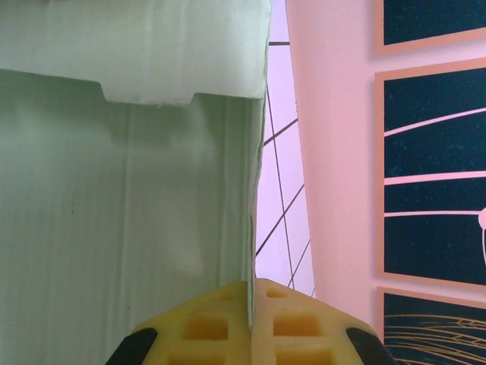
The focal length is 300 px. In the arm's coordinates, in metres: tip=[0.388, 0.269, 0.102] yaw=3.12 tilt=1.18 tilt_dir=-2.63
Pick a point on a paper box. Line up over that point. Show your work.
Paper box: pixel (114, 189)
Where the gripper would land: (174, 285)
Error right in the image ≈ -0.015 m
Error up in the image ≈ 0.035 m
Image right, in the arm's axes = (cos(yaw), sin(yaw)) = (cos(3.12), sin(3.12)) = (-1.000, 0.022)
Image up, in the arm's axes = (-sin(yaw), cos(yaw)) = (-0.022, -1.000)
Move = error right × image right + error up × image up = -0.015 × (-1.000, 0.022) + 0.035 × (-0.022, -1.000) = (0.014, -0.035) m
Goal = tip + move = (0.388, 0.269) + (0.014, -0.035) = (0.402, 0.234) m
Length of the move = √(0.014² + (-0.035)²) = 0.038 m
Lined up to begin with (within 0.02 m)? 0.038 ≥ 0.02, so no
